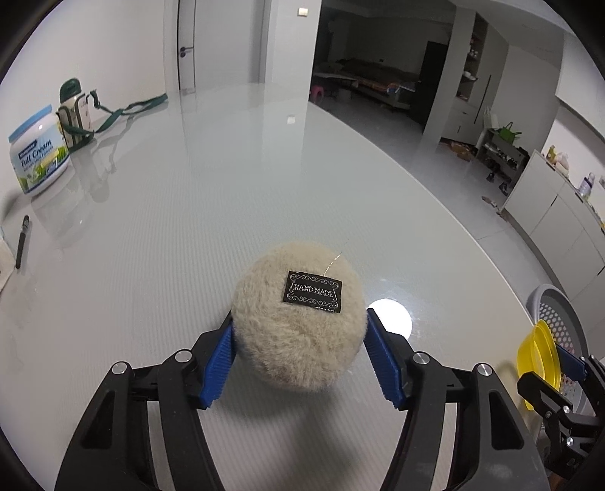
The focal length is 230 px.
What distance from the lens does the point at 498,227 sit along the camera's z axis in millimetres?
1589

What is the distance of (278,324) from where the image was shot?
8.8 cm

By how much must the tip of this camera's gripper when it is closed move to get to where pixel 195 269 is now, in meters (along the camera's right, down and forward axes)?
(-0.081, -0.022, 0.033)

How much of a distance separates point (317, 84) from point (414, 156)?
2931 mm

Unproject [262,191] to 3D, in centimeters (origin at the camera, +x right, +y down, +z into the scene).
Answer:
(-4.1, -6.3, 23.1)

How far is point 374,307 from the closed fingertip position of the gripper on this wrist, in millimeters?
59

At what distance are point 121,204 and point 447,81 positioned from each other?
3.748m

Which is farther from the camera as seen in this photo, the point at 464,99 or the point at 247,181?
the point at 464,99

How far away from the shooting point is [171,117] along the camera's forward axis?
1.325ft

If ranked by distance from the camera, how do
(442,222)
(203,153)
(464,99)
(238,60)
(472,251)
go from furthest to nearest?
(464,99)
(238,60)
(203,153)
(442,222)
(472,251)

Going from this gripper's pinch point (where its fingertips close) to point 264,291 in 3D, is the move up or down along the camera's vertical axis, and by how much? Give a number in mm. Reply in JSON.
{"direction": "up", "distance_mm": 19}

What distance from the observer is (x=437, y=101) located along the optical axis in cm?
242.0

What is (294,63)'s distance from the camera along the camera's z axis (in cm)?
153.9

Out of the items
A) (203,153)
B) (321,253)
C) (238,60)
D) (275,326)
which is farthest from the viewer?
(238,60)

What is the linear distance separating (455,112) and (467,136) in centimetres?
64.8

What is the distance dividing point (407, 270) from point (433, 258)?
0.039 meters

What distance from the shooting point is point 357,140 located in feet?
1.174

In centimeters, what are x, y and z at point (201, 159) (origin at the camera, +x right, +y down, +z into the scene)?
(-13.5, -12.5, 27.1)

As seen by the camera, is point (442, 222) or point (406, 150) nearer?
point (442, 222)

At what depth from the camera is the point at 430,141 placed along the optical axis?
2779 mm

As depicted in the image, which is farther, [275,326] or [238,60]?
[238,60]

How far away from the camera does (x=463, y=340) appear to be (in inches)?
5.63

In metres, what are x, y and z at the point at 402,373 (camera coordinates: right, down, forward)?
(0.035, 0.042, 0.068)

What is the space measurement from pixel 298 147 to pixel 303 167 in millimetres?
59

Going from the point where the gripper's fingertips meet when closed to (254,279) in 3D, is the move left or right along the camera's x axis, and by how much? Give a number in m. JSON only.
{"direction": "left", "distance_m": 0.021}

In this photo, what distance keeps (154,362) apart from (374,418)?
140mm

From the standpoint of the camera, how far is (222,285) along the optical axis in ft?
0.516
